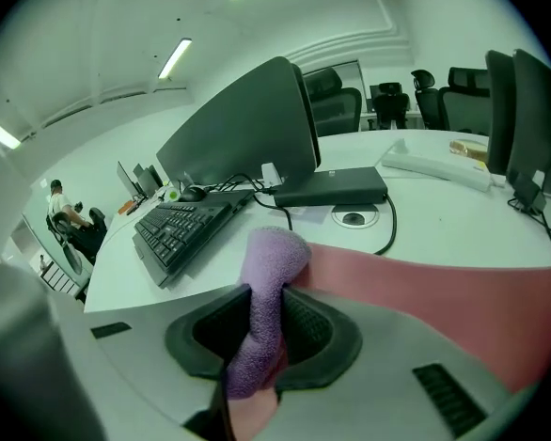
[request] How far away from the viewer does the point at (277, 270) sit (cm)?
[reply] 9.7 centimetres.
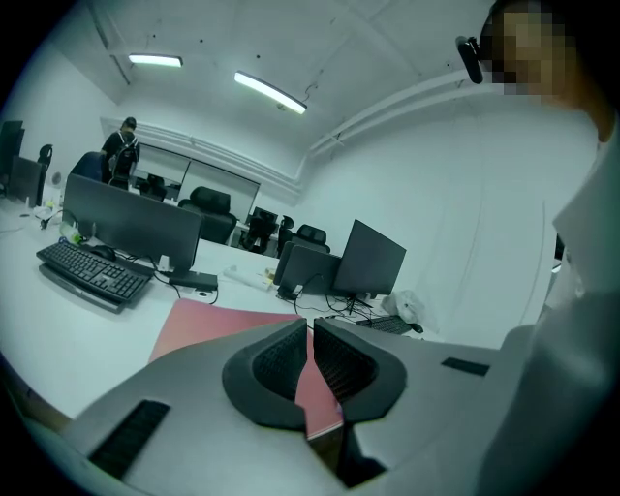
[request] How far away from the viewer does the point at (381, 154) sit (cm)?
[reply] 169.7 centimetres.
